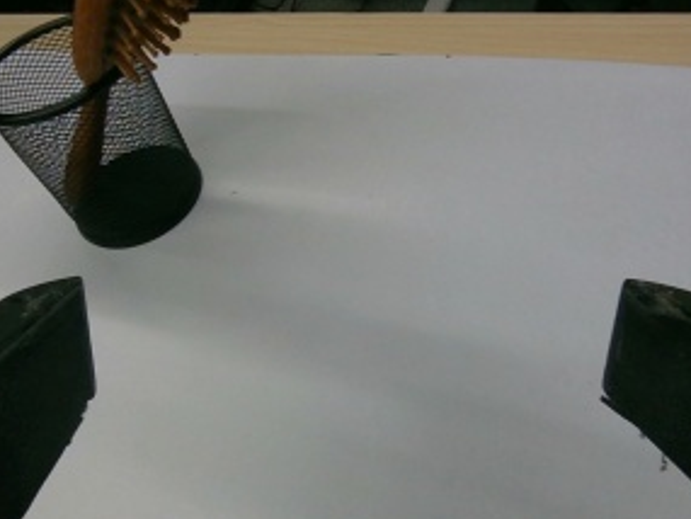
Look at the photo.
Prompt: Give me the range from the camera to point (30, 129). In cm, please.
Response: 22.5

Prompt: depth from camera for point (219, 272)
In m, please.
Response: 0.275

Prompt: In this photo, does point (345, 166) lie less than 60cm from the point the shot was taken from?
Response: Yes.

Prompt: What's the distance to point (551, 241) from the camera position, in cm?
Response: 26.0

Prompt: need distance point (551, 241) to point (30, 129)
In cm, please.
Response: 24.7

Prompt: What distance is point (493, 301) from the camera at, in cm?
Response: 24.4

